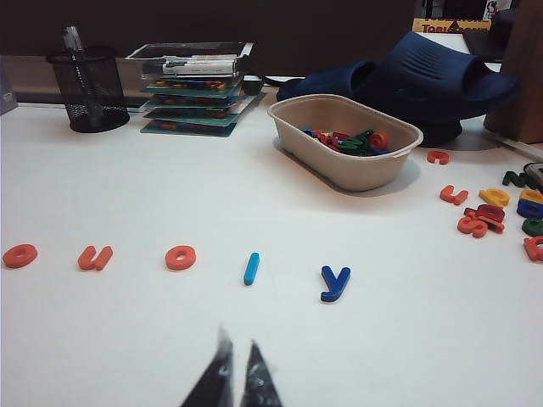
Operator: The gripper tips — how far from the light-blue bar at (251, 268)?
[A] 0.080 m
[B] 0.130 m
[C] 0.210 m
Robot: C
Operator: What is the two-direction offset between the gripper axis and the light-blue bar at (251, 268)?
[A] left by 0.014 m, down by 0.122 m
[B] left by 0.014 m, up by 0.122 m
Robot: A
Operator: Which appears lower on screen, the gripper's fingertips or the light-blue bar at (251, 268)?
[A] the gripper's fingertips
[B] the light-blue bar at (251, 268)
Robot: A
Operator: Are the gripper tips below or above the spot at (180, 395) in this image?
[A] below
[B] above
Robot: B
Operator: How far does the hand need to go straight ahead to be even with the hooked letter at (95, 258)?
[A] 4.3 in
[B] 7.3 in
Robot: B
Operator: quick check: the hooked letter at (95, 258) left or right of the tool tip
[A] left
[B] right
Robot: A
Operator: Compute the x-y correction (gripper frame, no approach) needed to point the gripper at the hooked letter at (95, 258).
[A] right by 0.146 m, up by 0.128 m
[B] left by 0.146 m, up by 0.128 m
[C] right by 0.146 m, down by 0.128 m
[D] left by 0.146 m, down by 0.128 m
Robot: D
